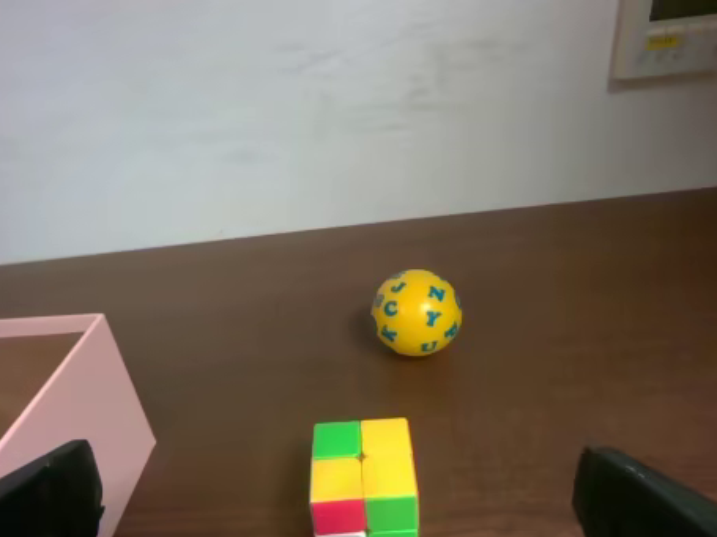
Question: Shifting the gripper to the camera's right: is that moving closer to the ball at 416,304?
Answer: Yes.

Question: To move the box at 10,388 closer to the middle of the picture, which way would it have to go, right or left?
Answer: Right.

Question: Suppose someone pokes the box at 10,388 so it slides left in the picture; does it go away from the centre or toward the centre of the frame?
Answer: Away from the centre.

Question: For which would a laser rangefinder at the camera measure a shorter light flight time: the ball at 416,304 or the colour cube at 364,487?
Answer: The colour cube.

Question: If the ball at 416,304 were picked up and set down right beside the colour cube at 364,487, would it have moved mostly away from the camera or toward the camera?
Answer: Toward the camera.

